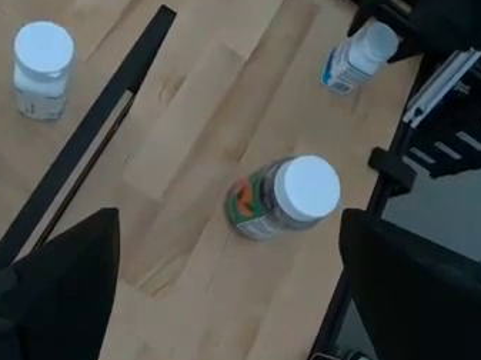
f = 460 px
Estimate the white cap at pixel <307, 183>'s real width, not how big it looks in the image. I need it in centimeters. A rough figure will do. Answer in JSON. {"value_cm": 5}
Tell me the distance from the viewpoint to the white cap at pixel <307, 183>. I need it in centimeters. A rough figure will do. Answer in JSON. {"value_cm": 36}
